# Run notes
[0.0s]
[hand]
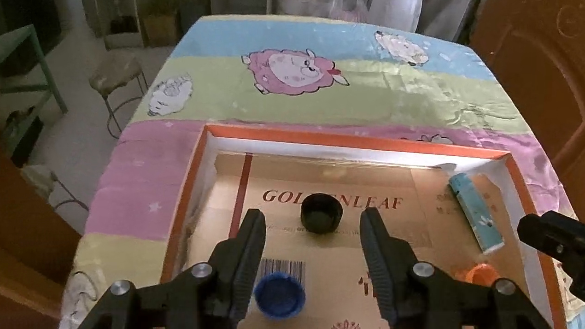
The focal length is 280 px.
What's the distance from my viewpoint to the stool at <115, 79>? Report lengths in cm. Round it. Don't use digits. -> eighty-eight centimetres
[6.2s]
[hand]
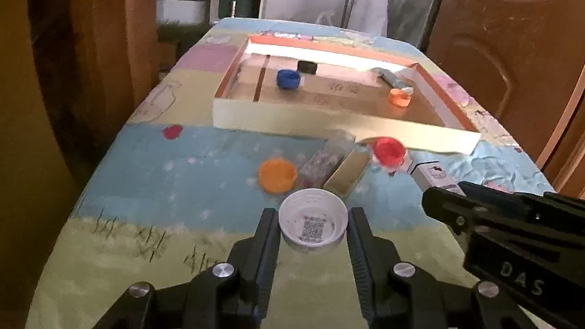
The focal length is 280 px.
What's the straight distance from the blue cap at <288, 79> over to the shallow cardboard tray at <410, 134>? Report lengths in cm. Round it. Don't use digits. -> sixteen centimetres
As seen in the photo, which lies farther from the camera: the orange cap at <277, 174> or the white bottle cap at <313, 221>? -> the orange cap
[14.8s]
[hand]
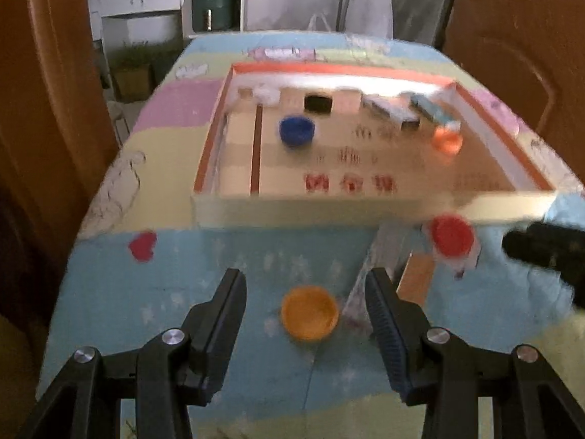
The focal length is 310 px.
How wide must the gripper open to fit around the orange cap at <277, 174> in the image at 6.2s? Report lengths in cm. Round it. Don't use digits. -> three centimetres
